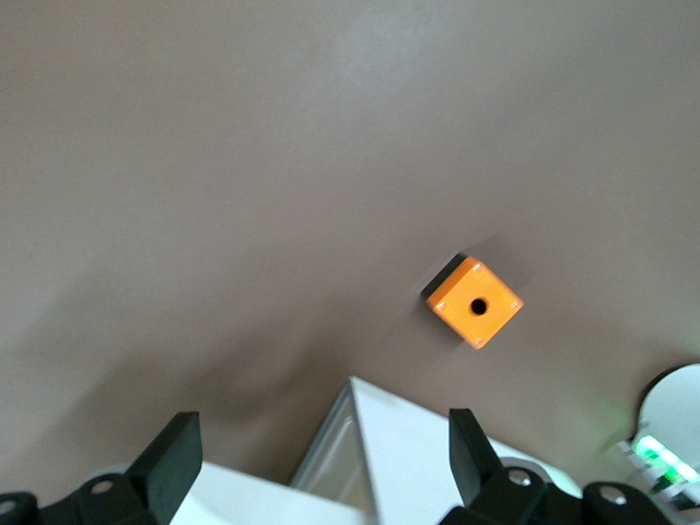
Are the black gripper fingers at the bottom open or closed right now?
The gripper is open, with a wide gap between its fingers.
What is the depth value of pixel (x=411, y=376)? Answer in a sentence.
Pixel (x=411, y=376) lies at roughly 22.0 inches from the camera.
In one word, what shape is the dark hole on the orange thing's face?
Round
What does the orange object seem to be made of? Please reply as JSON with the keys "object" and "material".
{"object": "orange object", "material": "plastic"}
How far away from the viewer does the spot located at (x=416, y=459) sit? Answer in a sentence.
The camera sees the spot located at (x=416, y=459) at a depth of 16.7 inches.
